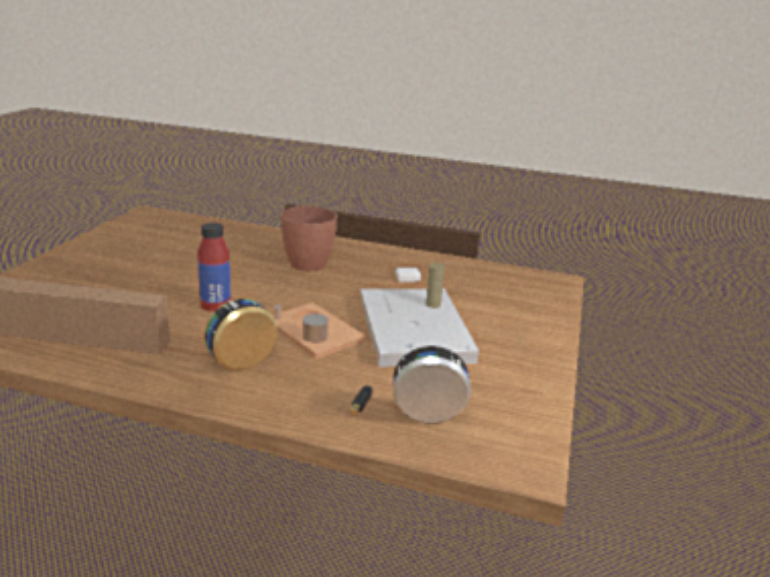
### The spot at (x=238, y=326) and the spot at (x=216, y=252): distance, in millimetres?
174

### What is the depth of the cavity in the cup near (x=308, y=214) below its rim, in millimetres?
84

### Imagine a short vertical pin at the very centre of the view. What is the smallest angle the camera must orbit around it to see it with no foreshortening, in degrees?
25

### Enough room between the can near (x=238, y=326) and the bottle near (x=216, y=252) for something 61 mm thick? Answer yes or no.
yes

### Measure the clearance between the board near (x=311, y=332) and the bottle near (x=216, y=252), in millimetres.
68

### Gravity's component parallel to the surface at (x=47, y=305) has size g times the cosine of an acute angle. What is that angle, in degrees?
1

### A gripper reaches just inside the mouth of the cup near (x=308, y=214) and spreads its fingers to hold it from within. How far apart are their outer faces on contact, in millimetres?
87

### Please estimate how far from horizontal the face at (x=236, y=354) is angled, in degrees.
90

